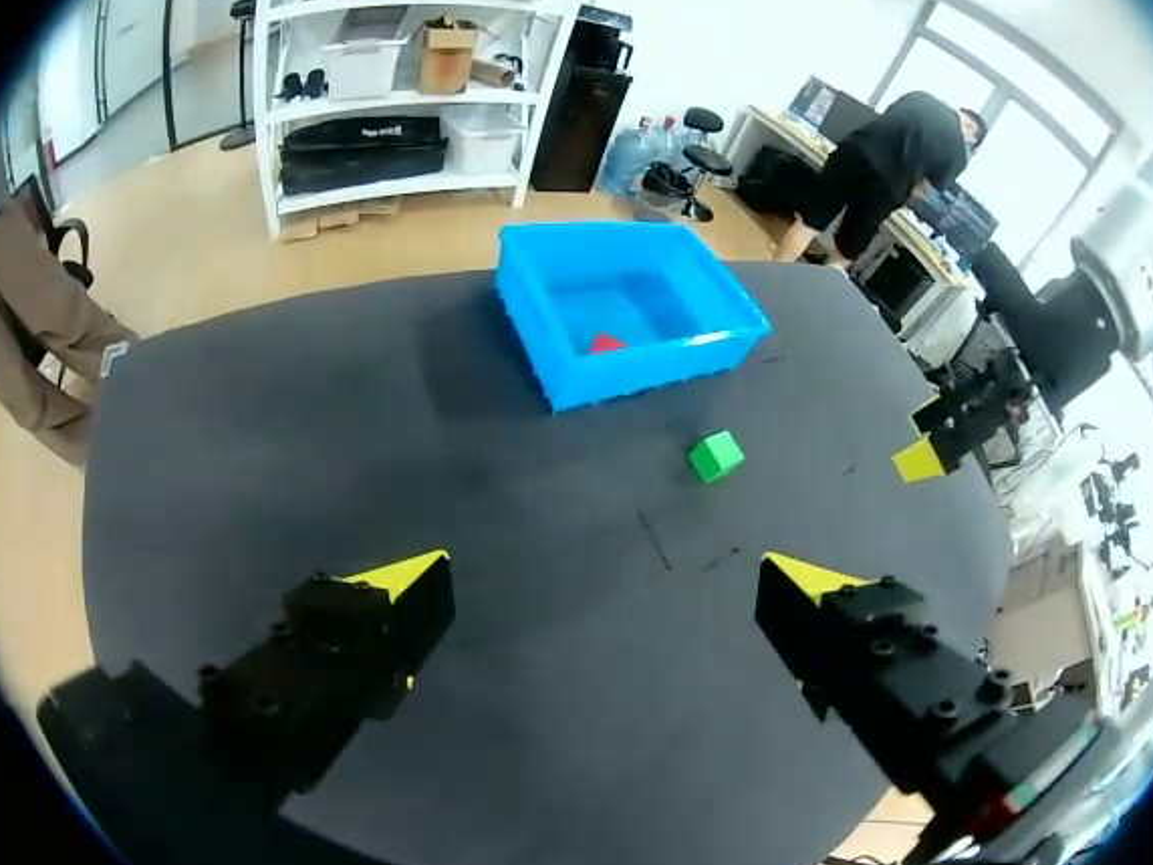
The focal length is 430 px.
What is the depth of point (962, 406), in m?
0.252
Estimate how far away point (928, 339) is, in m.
2.232
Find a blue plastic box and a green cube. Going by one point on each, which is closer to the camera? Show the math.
Blue plastic box: at (646, 285), depth ≈ 47.4 cm
Green cube: at (716, 454), depth ≈ 33.5 cm
Depths: 33.5 < 47.4
Closer: green cube
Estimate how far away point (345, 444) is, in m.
0.270
